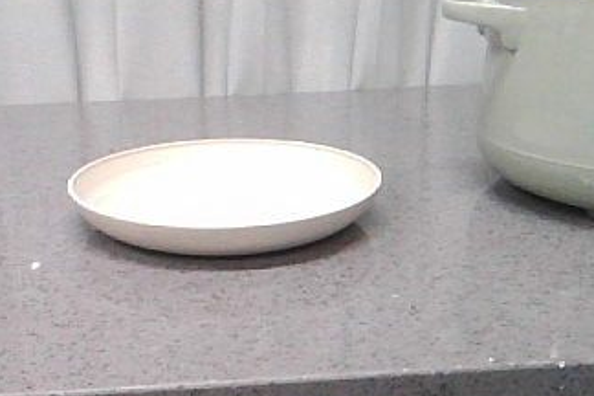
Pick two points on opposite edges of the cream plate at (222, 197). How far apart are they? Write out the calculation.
Real span ~ 18.7 cm
Endpoints: (72, 197), (373, 197)
Span in the image = 373 - 72 = 301 px
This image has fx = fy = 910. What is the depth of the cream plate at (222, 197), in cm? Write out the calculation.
Depth = focal length * real span / span in the image = 910 * 18.7 / 301 = 56.5 cm
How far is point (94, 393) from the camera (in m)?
0.386
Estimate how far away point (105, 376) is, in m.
0.397
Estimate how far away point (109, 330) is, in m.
0.440
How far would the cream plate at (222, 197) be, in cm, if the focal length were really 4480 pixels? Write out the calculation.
Depth = focal length * real span / span in the image = 4480 * 18.7 / 301 = 278.3 cm
